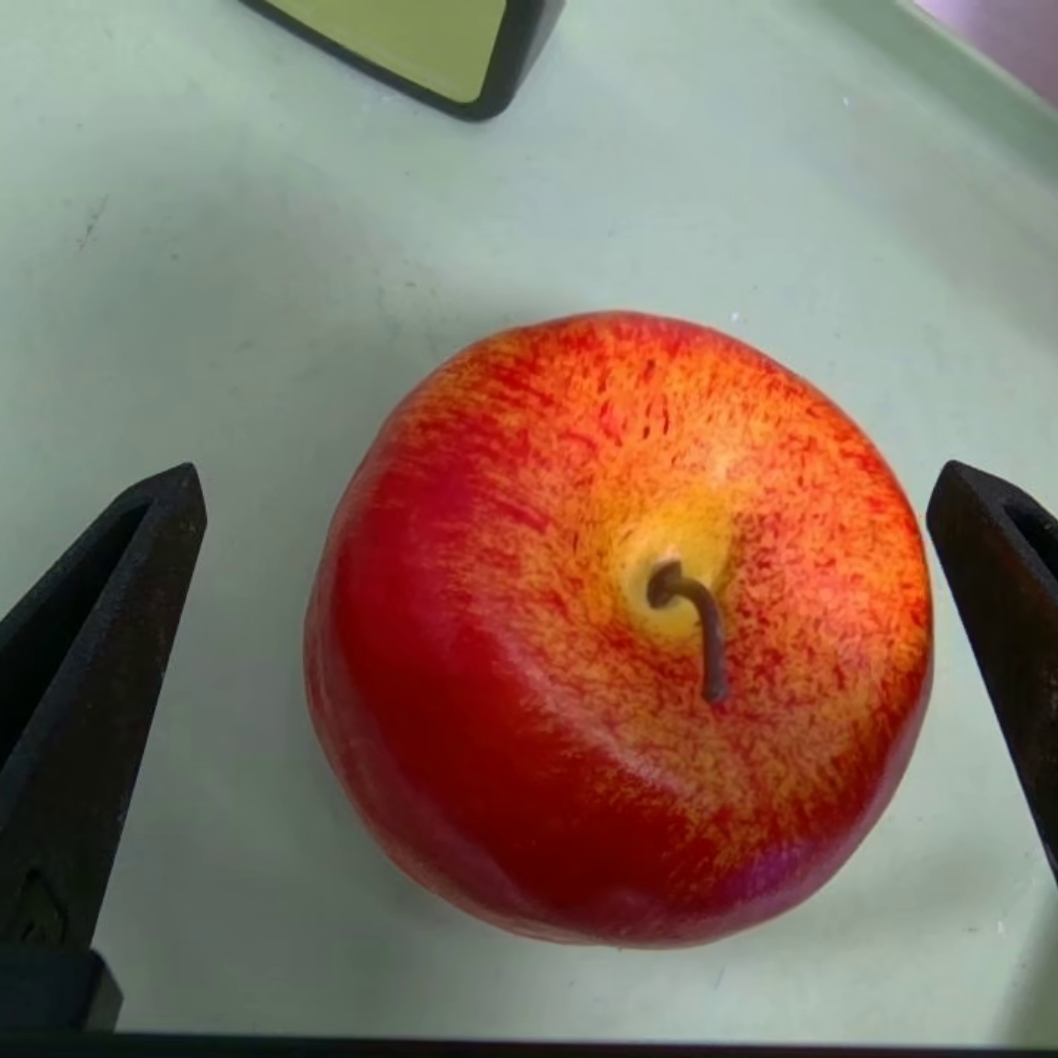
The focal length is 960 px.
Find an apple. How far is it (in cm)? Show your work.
Location: (619, 626)
Endpoints: (326, 541), (921, 727)
Size in pixels = sqrt((921 - 326)^2 + (727 - 541)^2) = 623 px
Actual size: about 6.9 cm
Distance from the camera = focal length * actual size / size in pixels = 960 * 6.9 / 623 = 10.6 cm
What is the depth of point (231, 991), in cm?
14.3
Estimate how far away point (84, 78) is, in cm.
17.2
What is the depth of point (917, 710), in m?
0.105
